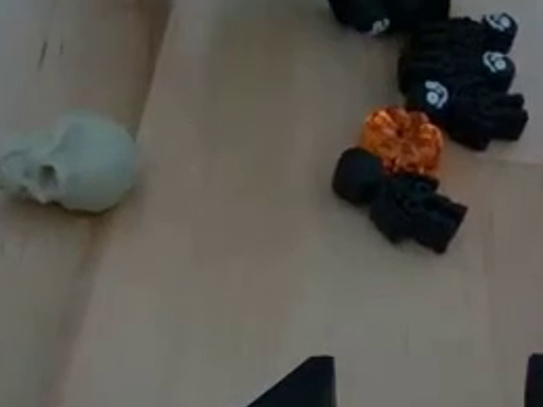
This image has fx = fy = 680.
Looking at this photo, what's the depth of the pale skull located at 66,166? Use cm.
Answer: 15.1 centimetres
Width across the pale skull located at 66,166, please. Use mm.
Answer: 28 millimetres
